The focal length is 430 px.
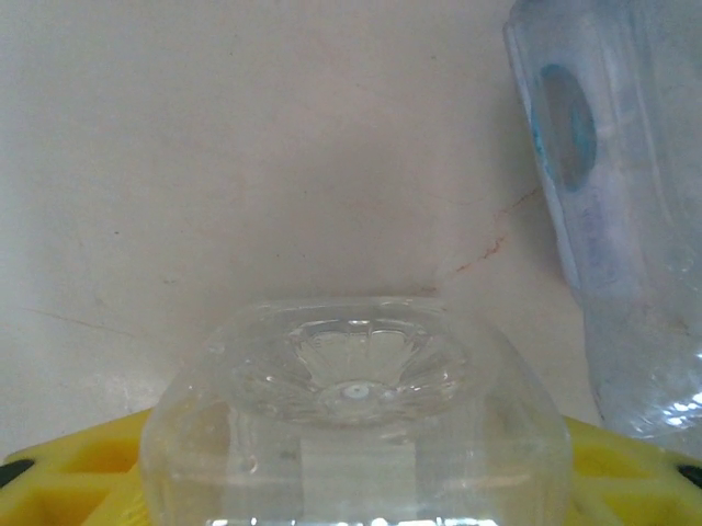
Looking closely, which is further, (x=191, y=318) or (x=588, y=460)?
(x=191, y=318)

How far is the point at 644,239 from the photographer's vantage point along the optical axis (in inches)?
4.20

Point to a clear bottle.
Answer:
(357, 378)

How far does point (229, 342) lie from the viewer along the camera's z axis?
4.14 inches

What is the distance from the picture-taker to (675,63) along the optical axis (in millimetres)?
100

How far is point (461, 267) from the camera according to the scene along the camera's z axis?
107mm

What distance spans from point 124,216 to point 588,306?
0.384 feet

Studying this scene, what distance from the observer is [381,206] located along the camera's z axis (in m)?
0.103

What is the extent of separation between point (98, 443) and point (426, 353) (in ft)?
0.230

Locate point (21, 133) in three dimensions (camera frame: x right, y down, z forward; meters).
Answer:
(-0.075, -0.030, 0.098)

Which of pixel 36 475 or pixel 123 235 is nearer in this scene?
pixel 36 475

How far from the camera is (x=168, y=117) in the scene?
3.88 inches

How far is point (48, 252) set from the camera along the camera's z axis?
0.338ft

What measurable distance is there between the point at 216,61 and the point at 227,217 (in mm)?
35

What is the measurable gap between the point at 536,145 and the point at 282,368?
0.263ft

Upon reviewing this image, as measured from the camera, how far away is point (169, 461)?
6.5 centimetres

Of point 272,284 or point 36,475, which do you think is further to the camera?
point 272,284

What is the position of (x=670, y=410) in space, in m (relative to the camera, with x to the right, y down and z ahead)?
(0.085, 0.039, 0.113)
